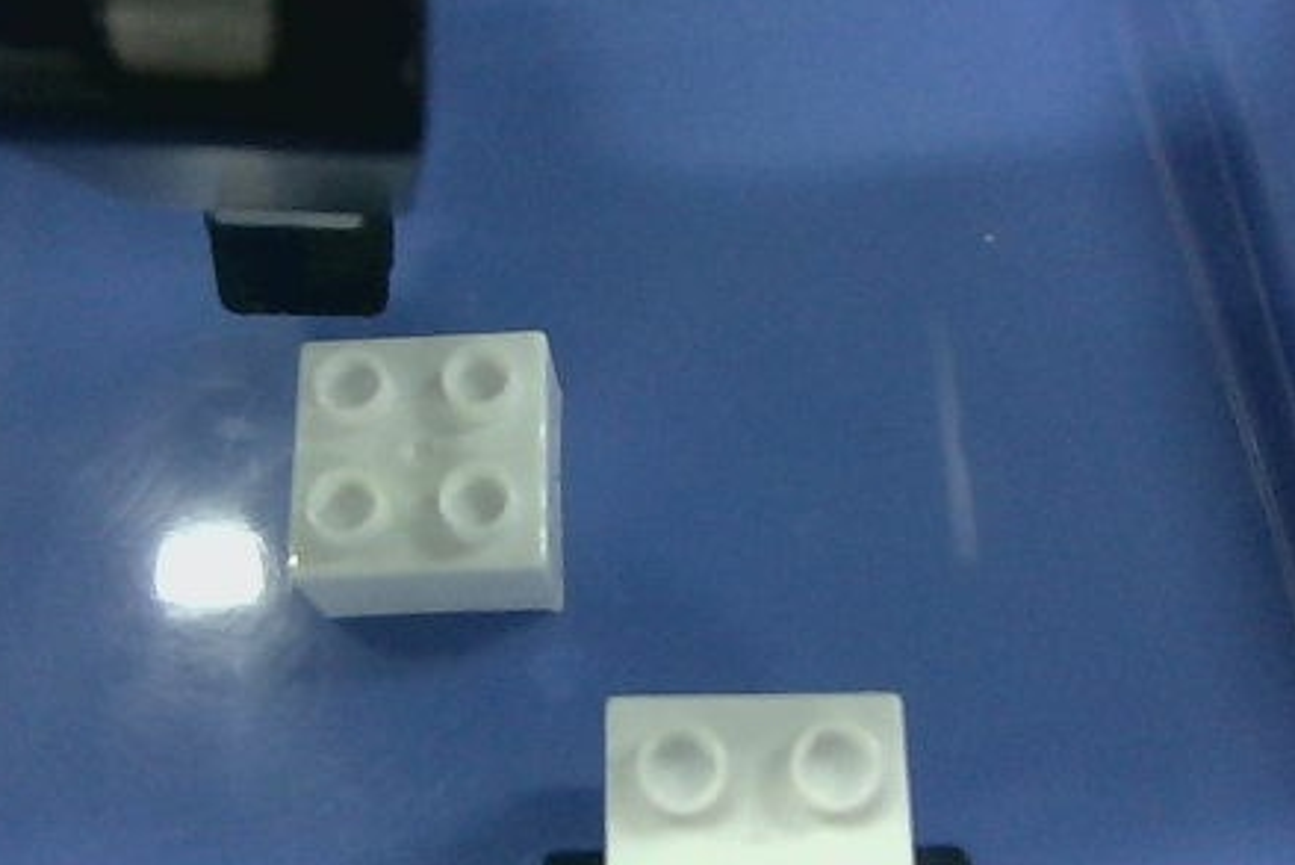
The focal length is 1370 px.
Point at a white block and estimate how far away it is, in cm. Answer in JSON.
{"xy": [759, 834], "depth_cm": 14.0}
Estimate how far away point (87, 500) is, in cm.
19.1
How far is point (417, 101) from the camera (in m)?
0.078
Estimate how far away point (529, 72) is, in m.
0.215
